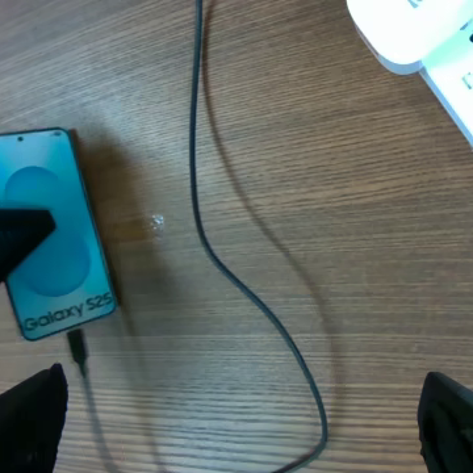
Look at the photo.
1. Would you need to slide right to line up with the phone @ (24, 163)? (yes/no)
No
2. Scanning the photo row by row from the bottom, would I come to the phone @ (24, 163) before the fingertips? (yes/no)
No.
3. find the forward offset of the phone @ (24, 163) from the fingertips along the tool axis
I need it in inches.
Looks like 8.8 inches.
